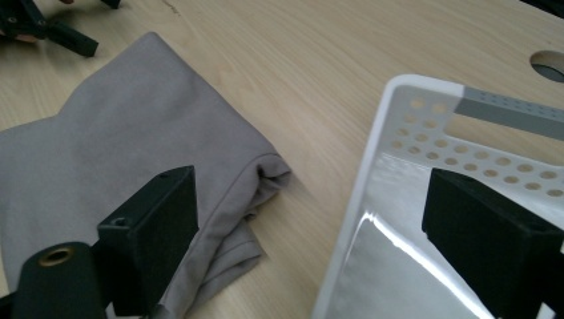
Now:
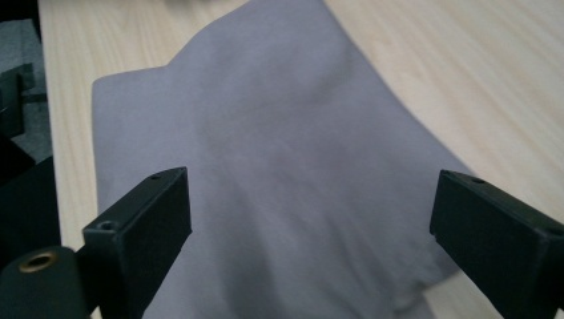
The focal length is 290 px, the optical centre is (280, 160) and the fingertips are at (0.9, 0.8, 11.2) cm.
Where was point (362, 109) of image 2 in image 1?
[204, 118]
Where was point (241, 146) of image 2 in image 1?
[109, 158]
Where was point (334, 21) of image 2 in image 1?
[181, 62]
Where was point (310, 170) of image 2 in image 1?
[162, 165]
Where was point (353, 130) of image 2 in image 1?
[196, 133]
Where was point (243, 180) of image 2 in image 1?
[109, 179]
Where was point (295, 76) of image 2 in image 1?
[153, 104]
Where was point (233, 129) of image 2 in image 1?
[103, 147]
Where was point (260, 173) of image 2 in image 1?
[123, 173]
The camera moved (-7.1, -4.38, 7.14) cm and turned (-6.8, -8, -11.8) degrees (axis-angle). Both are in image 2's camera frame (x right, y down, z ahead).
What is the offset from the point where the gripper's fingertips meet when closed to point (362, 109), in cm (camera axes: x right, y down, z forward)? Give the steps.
Match in image 1: (204, 118)
Lens distortion: small
With the camera's turn undone = (204, 118) rotated by (6.8, 8, 11.8) degrees = (258, 73)
Shift in x = 258 - 362 = -104 px
Pixels from centre = 258 - 280 = -22 px
Depth = (focal length * move right - pixels from centre * move ahead) / shift = (290 * (-7.1) - (-22) * 7.14) / (-104) = (-2059 - (-157.08)) / (-104) = -1901.92 / (-104) = 18.3 cm
Right of the camera = (x - centre x) * depth / focal length = (362 - 280) * 18.3 / 290 = 5.2 cm
Down from the camera = (y - centre y) * depth / focal length = (109 - 160) * 18.3 / 290 = -3.2 cm
Offset = (right, down, depth) - fingertips = (5.2, -3.2, 18.3) - (0.9, 0.8, 11.2) = (4.3, -4.0, 7.1) cm
Between the fingers? no
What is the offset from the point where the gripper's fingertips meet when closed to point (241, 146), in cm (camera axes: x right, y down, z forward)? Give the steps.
Match in image 1: (109, 158)
Lens distortion: small
With the camera's turn undone = (109, 158) rotated by (6.8, 8, 11.8) degrees = (165, 96)
Shift in x = 165 - 241 = -76 px
Pixels from centre = 165 - 280 = -115 px
Depth = (focal length * move right - pixels from centre * move ahead) / shift = (290 * (-7.1) - (-115) * 7.14) / (-76) = (-2059 - (-821.1)) / (-76) = -1237.9 / (-76) = 16.3 cm
Right of the camera = (x - centre x) * depth / focal length = (241 - 280) * 16.3 / 290 = -2.2 cm
Down from the camera = (y - centre y) * depth / focal length = (146 - 160) * 16.3 / 290 = -0.8 cm
Offset = (right, down, depth) - fingertips = (-2.2, -0.8, 16.3) - (0.9, 0.8, 11.2) = (-3.1, -1.6, 5.1) cm
Between the fingers? no
